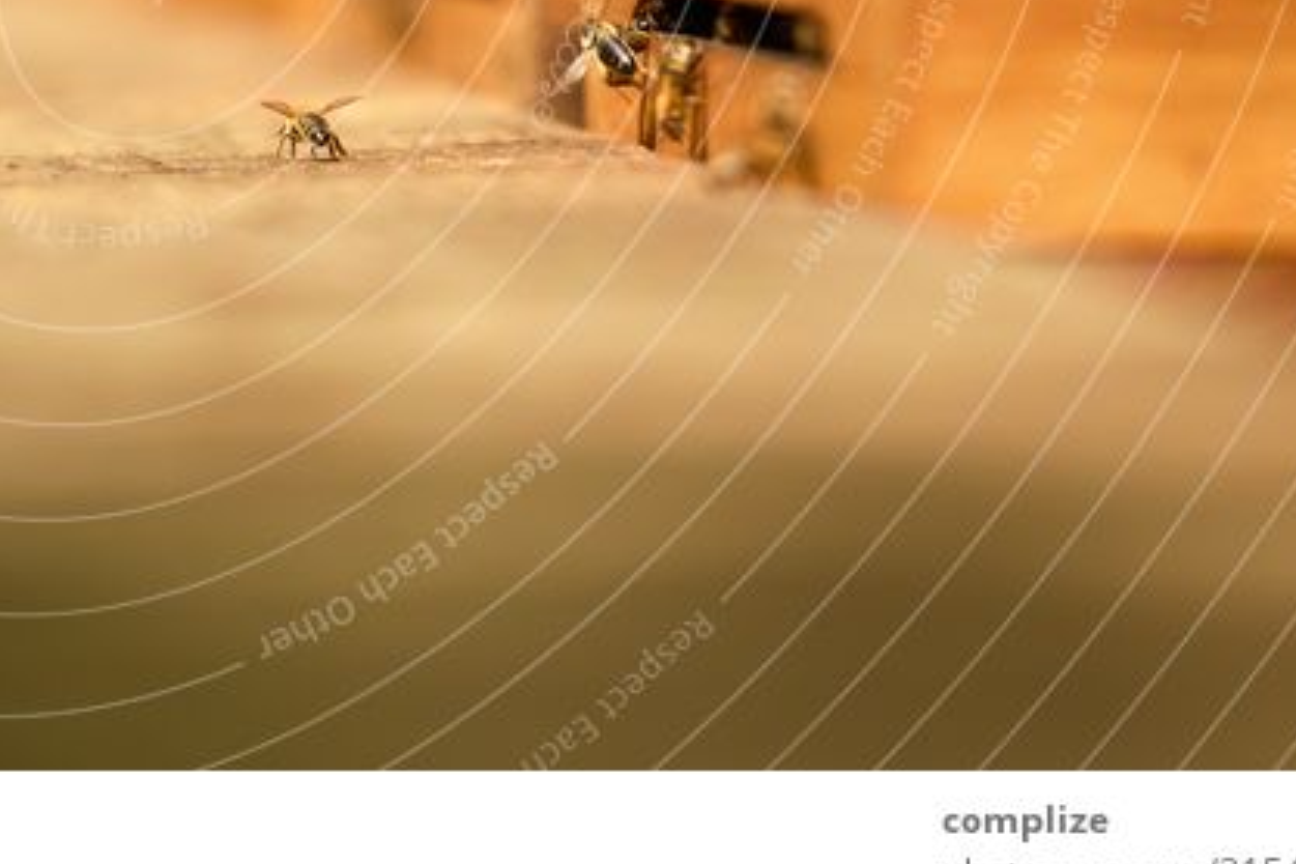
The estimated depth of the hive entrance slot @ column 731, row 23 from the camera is 69 cm.
